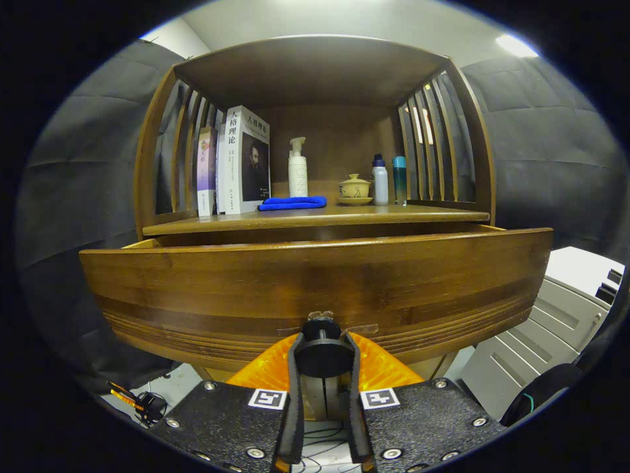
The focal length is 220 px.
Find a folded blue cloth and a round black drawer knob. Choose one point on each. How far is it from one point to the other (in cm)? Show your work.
Folded blue cloth: pixel (292, 203), depth ≈ 44.2 cm
Round black drawer knob: pixel (323, 351), depth ≈ 10.7 cm
Offset across the image ≈ 18.0 cm
Depth offset = 44.2 - 10.7 = 33.5 cm
Distance = sqrt(offset across the image^2 + depth offset^2) = sqrt(18.0^2 + 33.5^2) = 38.0 cm
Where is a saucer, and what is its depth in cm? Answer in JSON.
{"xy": [356, 202], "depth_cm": 46.8}
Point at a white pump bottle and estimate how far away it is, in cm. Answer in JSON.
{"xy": [297, 168], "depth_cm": 46.2}
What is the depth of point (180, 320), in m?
0.142
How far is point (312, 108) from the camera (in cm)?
51.3
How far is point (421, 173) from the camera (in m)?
0.468
